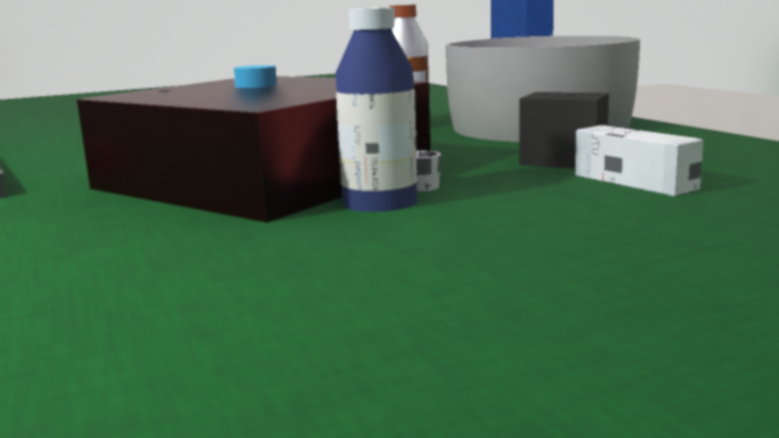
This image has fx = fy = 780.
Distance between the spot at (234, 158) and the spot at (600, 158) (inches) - 10.7 inches
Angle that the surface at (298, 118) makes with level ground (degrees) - 90 deg
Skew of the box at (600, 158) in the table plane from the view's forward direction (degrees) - 34 deg
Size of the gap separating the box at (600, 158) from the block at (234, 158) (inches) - 4.8 inches
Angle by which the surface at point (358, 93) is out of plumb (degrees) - 1 deg
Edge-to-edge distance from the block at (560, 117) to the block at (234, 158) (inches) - 2.9 inches
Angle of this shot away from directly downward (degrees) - 74 deg
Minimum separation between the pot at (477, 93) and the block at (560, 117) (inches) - 2.3 inches
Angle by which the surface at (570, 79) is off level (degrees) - 88 deg
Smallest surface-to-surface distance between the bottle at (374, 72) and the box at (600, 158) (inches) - 5.4 inches
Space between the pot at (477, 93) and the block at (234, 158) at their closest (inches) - 5.1 inches
